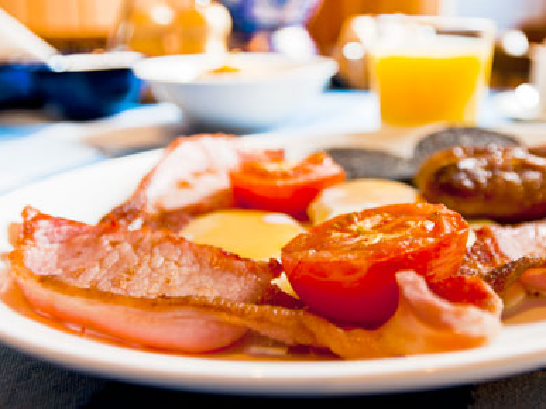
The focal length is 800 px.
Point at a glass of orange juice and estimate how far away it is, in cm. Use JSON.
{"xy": [429, 66], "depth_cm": 53.6}
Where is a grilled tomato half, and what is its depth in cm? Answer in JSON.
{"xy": [373, 258], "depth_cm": 27.7}
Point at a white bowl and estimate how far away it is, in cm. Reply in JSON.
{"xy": [239, 89], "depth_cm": 49.6}
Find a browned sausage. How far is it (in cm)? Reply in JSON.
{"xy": [545, 178], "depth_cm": 34.8}
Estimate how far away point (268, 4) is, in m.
0.666
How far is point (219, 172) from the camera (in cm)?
37.1
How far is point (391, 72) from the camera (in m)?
0.549
